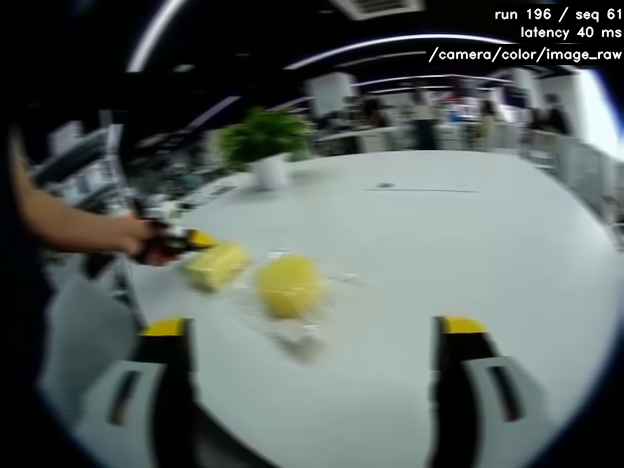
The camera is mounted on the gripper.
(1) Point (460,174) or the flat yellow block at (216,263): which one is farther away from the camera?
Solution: Point (460,174) is the more distant one.
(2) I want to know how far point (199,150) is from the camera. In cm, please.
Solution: It's 545.8 cm away.
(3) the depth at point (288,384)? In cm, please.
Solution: Depth: 15.2 cm.
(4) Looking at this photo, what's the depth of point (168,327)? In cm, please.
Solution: I'd estimate 7.8 cm.
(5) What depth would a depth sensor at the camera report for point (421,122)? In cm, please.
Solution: That's 207.9 cm.
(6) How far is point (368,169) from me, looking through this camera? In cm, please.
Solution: 73.5 cm from the camera.
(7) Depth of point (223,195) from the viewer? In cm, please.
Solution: About 95.8 cm from the camera.
